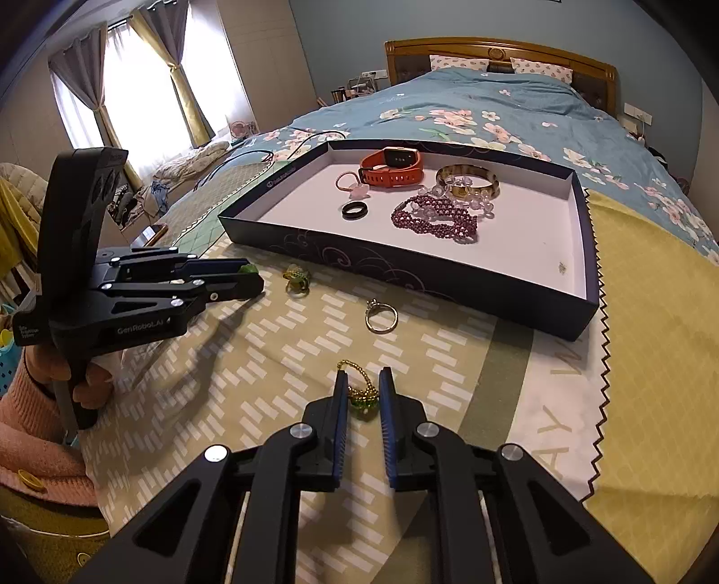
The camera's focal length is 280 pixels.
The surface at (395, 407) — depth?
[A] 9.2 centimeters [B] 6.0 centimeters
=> [A] 9.2 centimeters
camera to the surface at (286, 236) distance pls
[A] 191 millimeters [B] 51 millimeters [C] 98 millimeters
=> [A] 191 millimeters
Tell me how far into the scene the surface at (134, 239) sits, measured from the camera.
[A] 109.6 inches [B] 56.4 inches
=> [B] 56.4 inches
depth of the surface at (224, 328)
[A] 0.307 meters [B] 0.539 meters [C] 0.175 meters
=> [C] 0.175 meters
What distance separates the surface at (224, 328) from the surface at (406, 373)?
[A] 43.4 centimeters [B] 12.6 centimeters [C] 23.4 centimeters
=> [B] 12.6 centimeters
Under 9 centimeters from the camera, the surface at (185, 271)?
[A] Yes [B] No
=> [B] No
